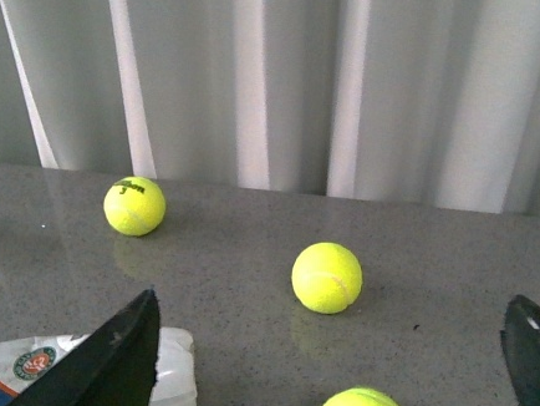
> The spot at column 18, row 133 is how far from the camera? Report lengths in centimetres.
73.2
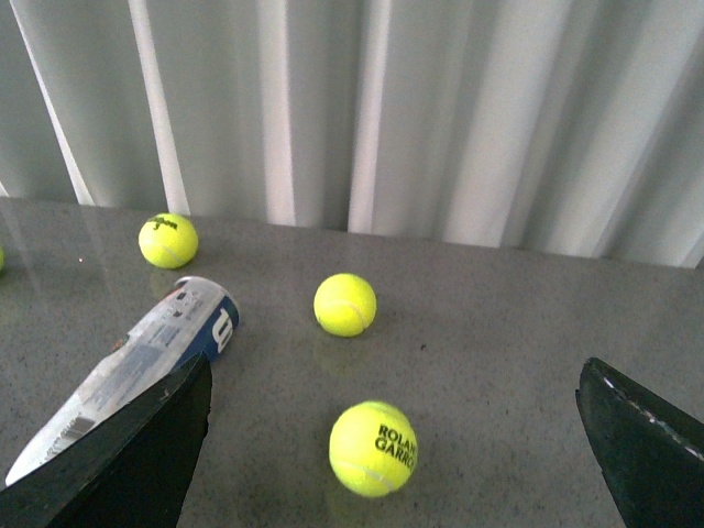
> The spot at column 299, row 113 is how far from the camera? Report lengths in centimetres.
56.5
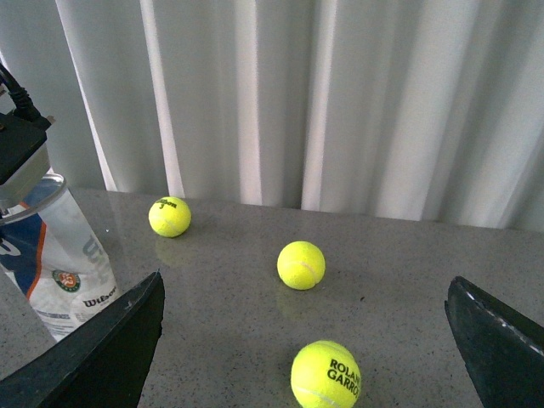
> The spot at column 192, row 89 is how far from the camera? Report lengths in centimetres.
59.7
